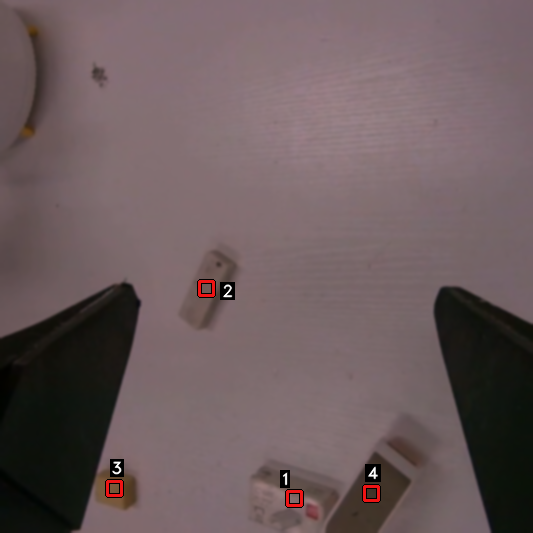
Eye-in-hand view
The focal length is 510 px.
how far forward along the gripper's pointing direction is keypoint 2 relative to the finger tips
4.4 inches

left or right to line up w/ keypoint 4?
right

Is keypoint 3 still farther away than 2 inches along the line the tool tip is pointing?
no

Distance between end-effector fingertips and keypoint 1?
8.6 inches

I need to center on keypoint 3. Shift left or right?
left

